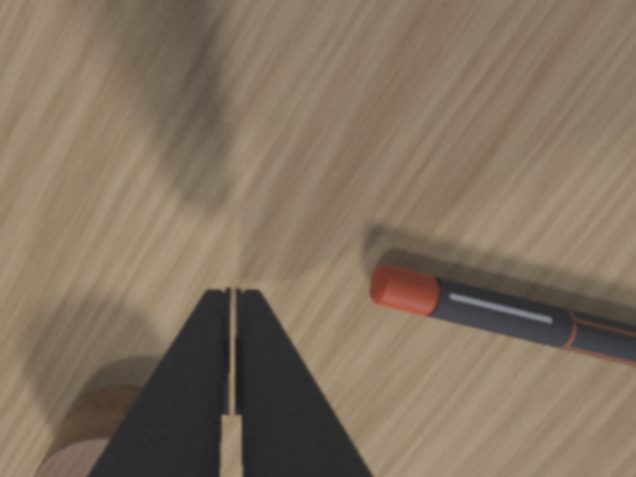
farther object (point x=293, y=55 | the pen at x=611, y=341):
pen at x=611, y=341
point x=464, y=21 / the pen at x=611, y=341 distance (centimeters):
7.9
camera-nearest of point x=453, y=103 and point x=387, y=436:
point x=453, y=103
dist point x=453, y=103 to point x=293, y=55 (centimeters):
3.7
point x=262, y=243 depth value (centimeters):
12.8
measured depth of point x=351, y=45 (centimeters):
11.6
